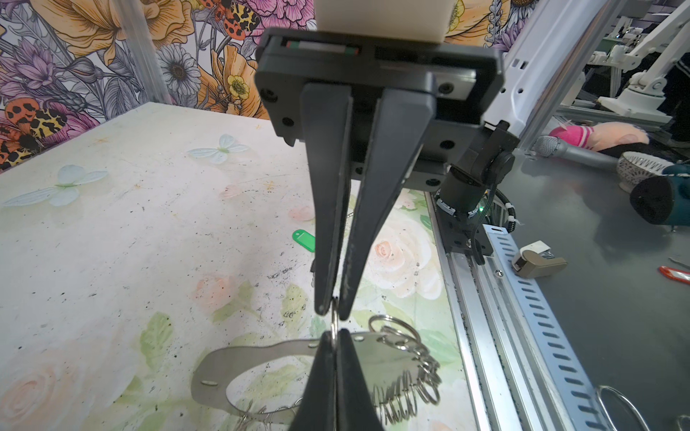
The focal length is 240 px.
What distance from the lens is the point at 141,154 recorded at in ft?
1.567

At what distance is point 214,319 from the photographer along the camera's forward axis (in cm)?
26.3

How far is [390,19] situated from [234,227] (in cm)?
33.4

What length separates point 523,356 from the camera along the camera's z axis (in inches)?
10.34

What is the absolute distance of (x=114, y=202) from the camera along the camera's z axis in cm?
37.6

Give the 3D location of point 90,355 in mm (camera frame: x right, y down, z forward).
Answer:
(-234, 131, 229)

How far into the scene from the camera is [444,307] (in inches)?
11.75

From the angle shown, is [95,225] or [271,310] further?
[95,225]

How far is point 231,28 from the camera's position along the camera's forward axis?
0.599 m

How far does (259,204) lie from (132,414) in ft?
0.866

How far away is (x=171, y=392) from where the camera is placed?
21.4 cm

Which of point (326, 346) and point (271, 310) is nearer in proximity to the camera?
point (326, 346)

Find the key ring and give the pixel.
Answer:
[334,316]

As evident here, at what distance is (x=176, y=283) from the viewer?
28.8 centimetres

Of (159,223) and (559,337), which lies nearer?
(559,337)

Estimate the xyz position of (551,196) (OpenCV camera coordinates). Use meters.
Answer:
(0.434, -0.023, 0.490)

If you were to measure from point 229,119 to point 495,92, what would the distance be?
652 mm

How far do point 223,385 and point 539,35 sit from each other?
0.493m
